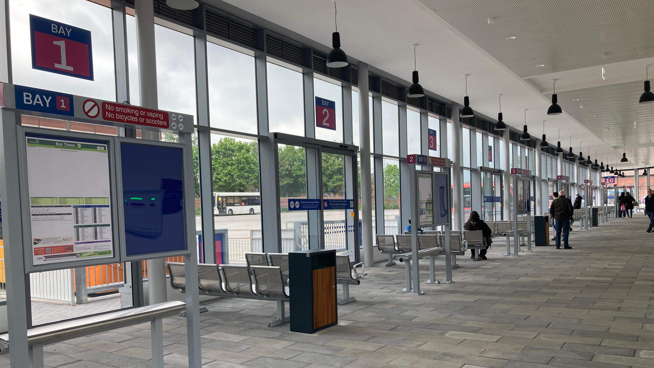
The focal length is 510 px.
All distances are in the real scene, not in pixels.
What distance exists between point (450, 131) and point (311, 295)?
1319cm

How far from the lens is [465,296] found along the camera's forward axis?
7.43 m

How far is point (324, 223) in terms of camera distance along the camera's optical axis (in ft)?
35.4

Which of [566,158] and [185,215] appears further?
[566,158]

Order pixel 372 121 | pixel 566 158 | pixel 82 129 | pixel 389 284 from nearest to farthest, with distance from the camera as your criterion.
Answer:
pixel 82 129, pixel 389 284, pixel 372 121, pixel 566 158

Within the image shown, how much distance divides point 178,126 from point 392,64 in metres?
8.69

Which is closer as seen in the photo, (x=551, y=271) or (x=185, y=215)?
(x=185, y=215)

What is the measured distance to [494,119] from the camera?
2105 cm

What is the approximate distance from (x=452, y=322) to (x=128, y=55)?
5545 millimetres

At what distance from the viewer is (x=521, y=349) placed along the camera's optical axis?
4.63 metres

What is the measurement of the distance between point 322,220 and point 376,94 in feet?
13.5

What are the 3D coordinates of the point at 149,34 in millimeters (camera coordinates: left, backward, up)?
(2412, -6934, 2024)

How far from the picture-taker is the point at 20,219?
2809mm

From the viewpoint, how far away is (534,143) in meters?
27.3

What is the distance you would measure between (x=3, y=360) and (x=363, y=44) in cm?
784

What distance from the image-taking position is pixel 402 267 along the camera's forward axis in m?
11.3

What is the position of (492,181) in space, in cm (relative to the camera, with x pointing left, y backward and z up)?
(-707, -2180, 10)

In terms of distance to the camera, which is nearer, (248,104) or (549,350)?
(549,350)

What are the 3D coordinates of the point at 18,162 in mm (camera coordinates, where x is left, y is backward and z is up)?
(1721, -2854, 117)

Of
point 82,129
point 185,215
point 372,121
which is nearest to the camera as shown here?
point 185,215

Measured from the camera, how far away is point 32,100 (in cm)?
282

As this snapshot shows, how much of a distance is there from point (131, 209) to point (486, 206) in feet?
63.7

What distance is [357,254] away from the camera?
37.9 feet
